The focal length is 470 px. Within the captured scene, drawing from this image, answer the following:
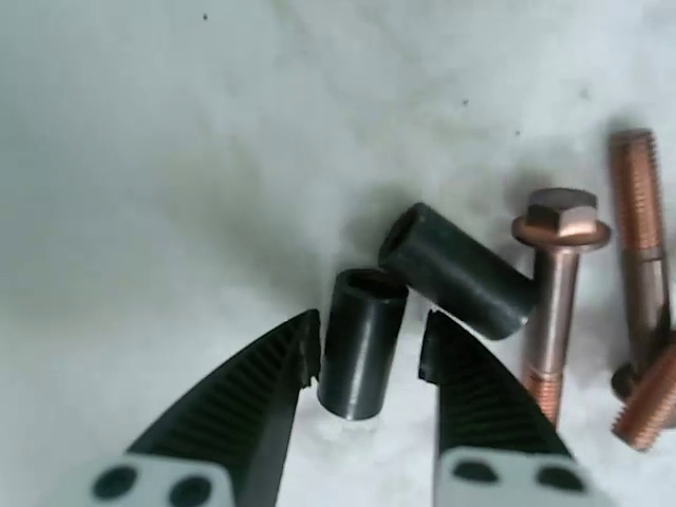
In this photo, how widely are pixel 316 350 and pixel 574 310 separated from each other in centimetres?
7.3

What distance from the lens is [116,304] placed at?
12.9cm

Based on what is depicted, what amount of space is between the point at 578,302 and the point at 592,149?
42 mm

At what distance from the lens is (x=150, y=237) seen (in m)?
0.123

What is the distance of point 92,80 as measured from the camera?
11.0 cm

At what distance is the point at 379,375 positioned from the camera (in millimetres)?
127

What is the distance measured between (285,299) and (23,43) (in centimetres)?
8.6

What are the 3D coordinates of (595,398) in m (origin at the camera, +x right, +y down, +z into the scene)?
(0.074, 0.043, 0.143)

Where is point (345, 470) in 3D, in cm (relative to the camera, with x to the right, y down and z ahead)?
(-0.1, 6.8, 14.9)

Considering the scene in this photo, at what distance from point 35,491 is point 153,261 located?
0.093 meters

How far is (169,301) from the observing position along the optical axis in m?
0.129

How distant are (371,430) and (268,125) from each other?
0.094 m

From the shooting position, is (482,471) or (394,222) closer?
(482,471)

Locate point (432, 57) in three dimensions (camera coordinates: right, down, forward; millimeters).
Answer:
(19, -45, 110)

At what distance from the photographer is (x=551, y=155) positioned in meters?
0.118

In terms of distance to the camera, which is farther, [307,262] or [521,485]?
[307,262]

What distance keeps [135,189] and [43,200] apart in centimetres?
2.3

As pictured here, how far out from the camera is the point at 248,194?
4.74 inches

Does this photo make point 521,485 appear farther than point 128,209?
No

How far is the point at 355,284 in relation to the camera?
125mm

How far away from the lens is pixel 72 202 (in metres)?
0.119
